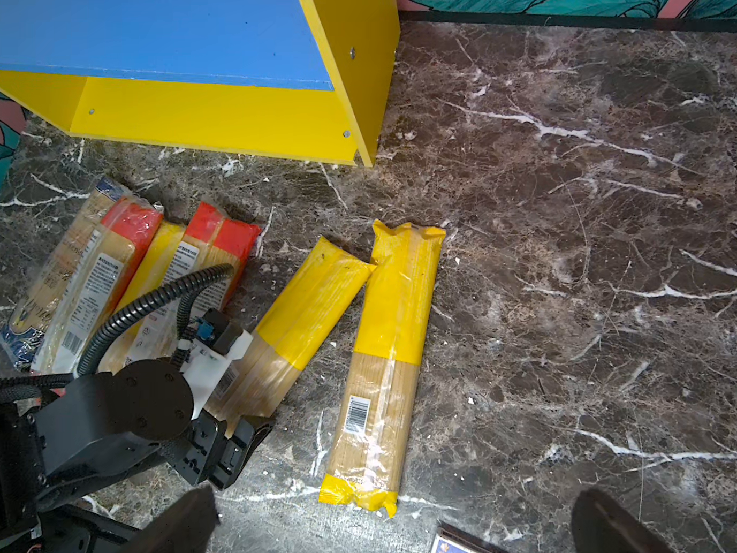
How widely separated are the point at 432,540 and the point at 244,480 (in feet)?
0.756

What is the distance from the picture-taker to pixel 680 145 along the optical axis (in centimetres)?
42.0

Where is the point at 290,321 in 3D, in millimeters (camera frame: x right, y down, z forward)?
(-89, 50, 423)

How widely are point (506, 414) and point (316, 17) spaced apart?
39.9 centimetres

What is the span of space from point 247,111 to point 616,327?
561 mm

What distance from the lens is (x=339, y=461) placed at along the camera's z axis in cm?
39.0

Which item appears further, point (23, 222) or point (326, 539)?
point (23, 222)

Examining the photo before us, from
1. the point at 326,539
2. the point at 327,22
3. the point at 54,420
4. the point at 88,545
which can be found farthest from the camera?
the point at 88,545

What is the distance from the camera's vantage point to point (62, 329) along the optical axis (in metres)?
0.490

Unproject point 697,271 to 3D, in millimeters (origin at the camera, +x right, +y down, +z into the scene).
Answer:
(371, -5, 383)

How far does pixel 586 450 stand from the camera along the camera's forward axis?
36.3 centimetres

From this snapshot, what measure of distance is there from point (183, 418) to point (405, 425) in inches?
8.74

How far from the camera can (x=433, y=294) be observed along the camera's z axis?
43.9 cm

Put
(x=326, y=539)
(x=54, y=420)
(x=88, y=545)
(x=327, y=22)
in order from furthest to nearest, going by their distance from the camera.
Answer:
1. (x=88, y=545)
2. (x=326, y=539)
3. (x=327, y=22)
4. (x=54, y=420)

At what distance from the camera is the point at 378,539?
385mm

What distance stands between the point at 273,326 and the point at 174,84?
0.416m

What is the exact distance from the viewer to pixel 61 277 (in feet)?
1.720

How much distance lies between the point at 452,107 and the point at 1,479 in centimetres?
54.6

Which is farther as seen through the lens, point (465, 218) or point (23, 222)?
point (23, 222)

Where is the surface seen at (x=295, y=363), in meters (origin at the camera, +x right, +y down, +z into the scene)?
(-0.082, 0.095, 0.416)

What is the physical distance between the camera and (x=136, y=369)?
0.262m

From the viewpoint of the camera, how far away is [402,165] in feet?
1.615

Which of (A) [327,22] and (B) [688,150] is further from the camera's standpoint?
(B) [688,150]
